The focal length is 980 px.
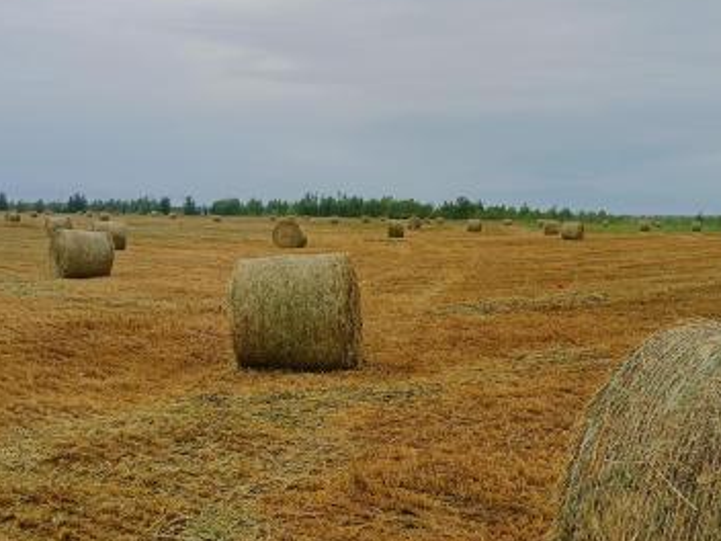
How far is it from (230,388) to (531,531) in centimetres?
605

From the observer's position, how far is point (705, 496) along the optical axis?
13.0 ft

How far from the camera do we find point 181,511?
759cm

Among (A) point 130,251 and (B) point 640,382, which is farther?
(A) point 130,251

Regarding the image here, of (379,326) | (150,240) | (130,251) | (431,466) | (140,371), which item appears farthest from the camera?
(150,240)

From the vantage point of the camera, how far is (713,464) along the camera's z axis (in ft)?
13.3

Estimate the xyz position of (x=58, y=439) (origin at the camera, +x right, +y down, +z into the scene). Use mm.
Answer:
(-2883, 1613, 9592)

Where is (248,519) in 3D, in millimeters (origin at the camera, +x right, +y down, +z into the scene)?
(-817, 1833, 7343)

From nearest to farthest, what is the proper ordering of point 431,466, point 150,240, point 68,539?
1. point 68,539
2. point 431,466
3. point 150,240

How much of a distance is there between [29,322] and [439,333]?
23.9ft

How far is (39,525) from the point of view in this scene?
7286 millimetres

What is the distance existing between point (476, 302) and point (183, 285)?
7680mm

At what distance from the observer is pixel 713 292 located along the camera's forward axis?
22.4 m

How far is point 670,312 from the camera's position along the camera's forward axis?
744 inches

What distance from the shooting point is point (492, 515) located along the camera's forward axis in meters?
7.33

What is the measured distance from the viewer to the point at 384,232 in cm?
5593

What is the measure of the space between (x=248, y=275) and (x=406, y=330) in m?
4.14

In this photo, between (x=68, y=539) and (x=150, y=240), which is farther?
(x=150, y=240)

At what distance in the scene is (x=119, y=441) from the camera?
954 centimetres

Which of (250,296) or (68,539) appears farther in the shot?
(250,296)

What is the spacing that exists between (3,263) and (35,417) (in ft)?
75.1

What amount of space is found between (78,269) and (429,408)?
1761 cm

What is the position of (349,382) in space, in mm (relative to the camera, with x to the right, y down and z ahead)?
(-136, 1437, 12694)
